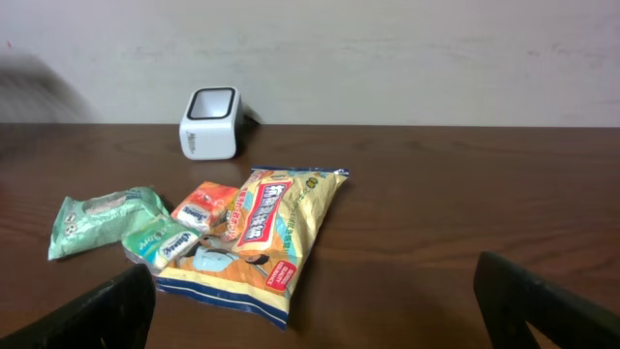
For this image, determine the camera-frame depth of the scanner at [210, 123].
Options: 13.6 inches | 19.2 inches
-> 19.2 inches
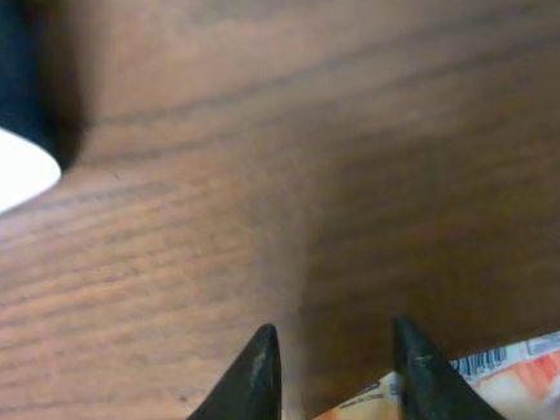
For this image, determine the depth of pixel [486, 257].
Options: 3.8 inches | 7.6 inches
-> 3.8 inches
